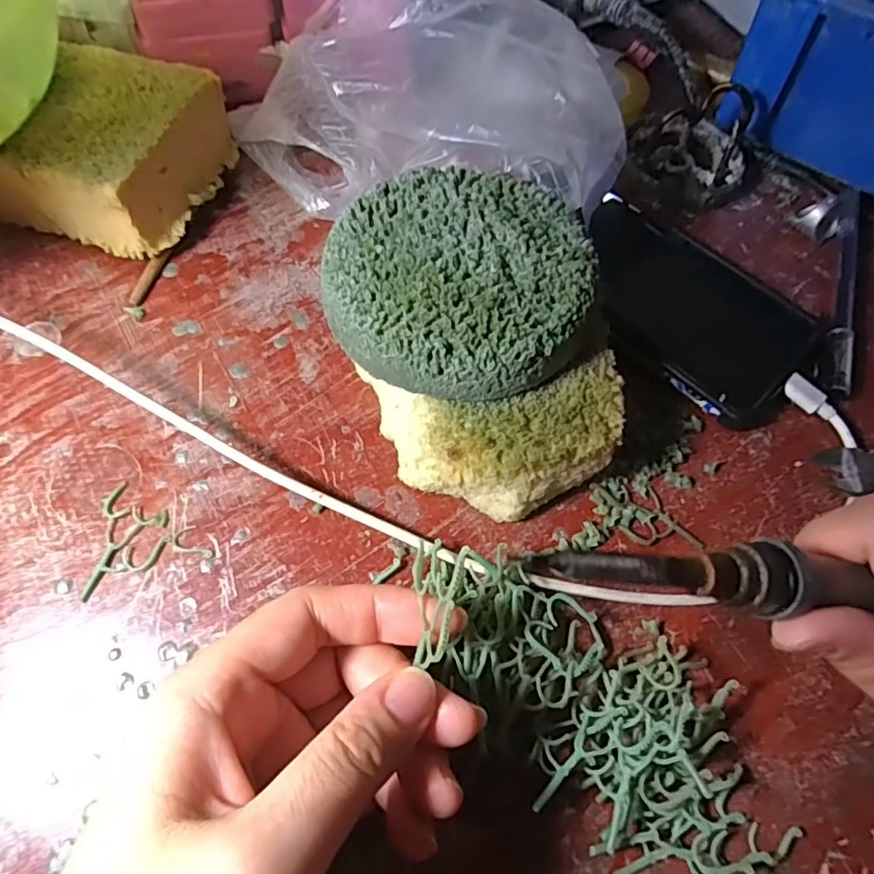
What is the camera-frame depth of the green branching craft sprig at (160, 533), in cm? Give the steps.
Edge pixels: (79, 595), (218, 547)
Physical size across the line of sight ≈ 5.7 cm
Size in pixels = √((218 − 79)² + (595 − 547)²) = 147 px
Focal length ≈ 580 px
Distance = focal length × physical size ÷ size in pixels = 580 × 5.7 ÷ 147 = 22.5 cm
